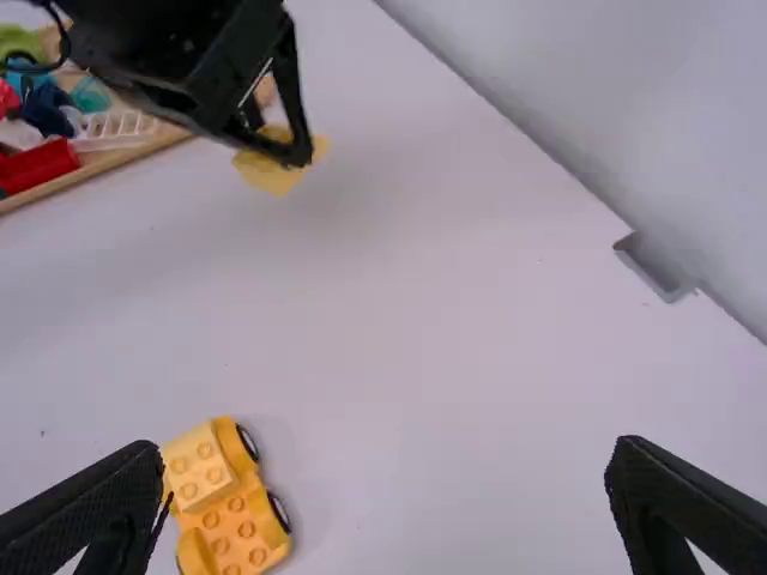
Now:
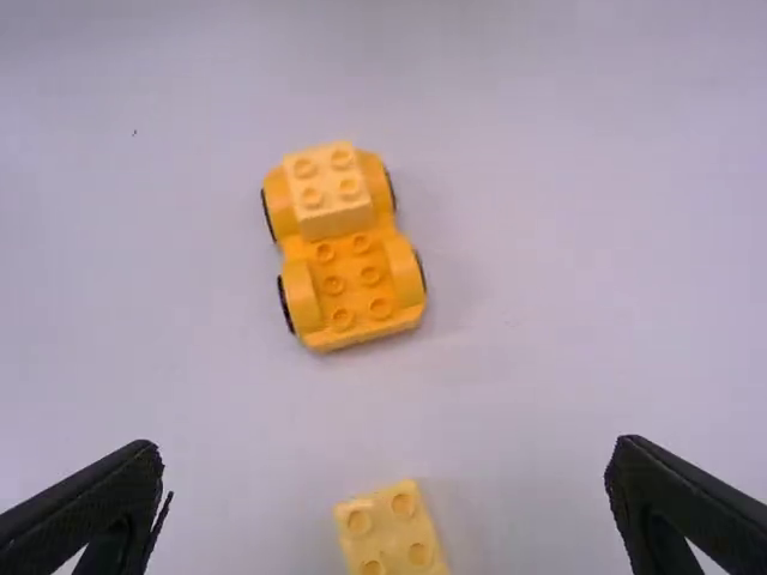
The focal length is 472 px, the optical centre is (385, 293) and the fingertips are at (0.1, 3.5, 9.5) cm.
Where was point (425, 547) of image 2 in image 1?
out of view
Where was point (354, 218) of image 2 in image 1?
[222, 491]
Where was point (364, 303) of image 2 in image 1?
[244, 555]
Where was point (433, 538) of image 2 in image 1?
out of view
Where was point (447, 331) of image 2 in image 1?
[312, 547]
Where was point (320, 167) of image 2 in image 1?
[190, 461]
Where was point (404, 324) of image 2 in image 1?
[276, 560]
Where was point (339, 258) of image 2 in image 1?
[221, 519]
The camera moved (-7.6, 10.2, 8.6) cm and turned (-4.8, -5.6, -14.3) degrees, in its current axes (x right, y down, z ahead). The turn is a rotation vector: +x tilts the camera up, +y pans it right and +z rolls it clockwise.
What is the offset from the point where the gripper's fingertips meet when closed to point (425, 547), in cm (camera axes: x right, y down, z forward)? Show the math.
Match in image 1: out of view, so can't triangulate
Depth ≈ 16.3 cm
Right of the camera = (x - centre x) * depth / focal length = (425 - 385) * 16.3 / 472 = 1.4 cm
Down from the camera = (y - centre y) * depth / focal length = (547 - 293) * 16.3 / 472 = 8.8 cm
Offset = (right, down, depth) - fingertips = (1.4, 8.8, 16.3) - (0.1, 3.5, 9.5) = (1.3, 5.3, 6.8) cm
Would the fingertips close on that exact spot? no
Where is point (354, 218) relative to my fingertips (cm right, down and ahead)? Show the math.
Match in image 1: (222, 491)
Lens distortion: small
Corrected for the turn = (222, 491) rotated by (4.8, 5.6, 14.3) degrees = (239, 403)
Shift in y = 403 - 218 = 185 px
Pixels from centre = 403 - 293 = 110 px
Depth = (focal length * move down - pixels from centre * move ahead) / shift = (472 * 10.2 - 110 * 8.6) / 185 = (4814.4 - 946) / 185 = 3868.4 / 185 = 20.9 cm
Right of the camera = (x - centre x) * depth / focal length = (354 - 385) * 20.9 / 472 = -1.4 cm
Down from the camera = (y - centre y) * depth / focal length = (218 - 293) * 20.9 / 472 = -3.3 cm
Offset = (right, down, depth) - fingertips = (-1.4, -3.3, 20.9) - (0.1, 3.5, 9.5) = (-1.5, -6.8, 11.4) cm
Would the fingertips close on that exact spot? no
